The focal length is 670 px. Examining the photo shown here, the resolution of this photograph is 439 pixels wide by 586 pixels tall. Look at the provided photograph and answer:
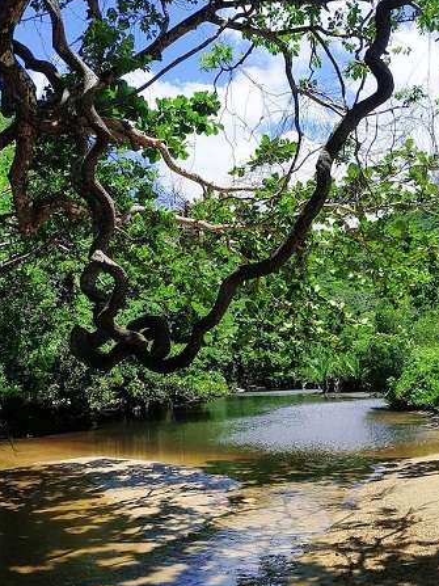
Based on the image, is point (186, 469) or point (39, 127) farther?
point (186, 469)

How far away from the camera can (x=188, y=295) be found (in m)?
9.44

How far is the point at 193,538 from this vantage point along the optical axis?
7.82 metres

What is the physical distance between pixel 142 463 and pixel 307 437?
18.5ft

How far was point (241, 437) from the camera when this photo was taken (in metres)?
18.5

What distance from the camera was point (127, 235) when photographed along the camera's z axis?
843 centimetres

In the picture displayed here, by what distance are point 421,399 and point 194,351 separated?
19.2 metres

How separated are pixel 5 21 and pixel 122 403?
22.6m

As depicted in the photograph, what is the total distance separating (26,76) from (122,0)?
1.84m

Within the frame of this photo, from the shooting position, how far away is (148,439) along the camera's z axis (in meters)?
19.2

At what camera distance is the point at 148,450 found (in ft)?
55.3

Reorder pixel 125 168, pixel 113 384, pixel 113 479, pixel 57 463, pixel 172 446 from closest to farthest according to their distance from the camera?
pixel 125 168 → pixel 113 479 → pixel 57 463 → pixel 172 446 → pixel 113 384

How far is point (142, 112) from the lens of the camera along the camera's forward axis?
5.49 metres

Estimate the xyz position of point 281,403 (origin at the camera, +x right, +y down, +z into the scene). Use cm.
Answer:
(290, 518, 3156)

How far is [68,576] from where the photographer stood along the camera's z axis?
6460 mm

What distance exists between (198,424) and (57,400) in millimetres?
4846

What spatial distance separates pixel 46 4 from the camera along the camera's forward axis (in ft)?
17.0

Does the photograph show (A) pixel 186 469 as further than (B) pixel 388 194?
Yes

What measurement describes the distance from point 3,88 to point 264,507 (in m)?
6.46

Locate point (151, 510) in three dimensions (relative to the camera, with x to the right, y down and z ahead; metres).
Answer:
(-0.94, 3.01, 9.32)

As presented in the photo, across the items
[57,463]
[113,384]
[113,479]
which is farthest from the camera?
[113,384]

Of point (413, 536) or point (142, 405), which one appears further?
point (142, 405)

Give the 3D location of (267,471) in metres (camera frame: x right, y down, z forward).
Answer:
(0.91, 3.35, 12.60)
